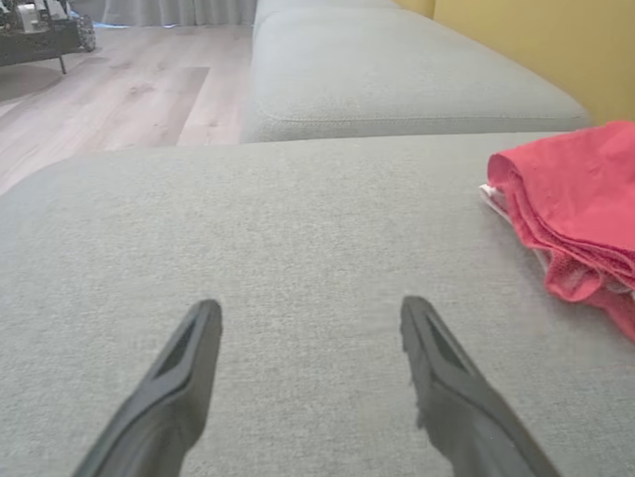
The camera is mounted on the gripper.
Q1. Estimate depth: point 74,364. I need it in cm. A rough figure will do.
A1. 23 cm.

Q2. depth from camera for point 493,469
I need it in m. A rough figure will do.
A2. Estimated at 0.06 m.

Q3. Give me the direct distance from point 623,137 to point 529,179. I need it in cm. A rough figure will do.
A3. Looks like 8 cm.

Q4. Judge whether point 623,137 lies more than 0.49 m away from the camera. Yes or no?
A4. no

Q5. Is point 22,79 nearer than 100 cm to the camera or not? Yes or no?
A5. no

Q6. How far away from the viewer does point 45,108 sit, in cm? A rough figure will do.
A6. The depth is 179 cm.

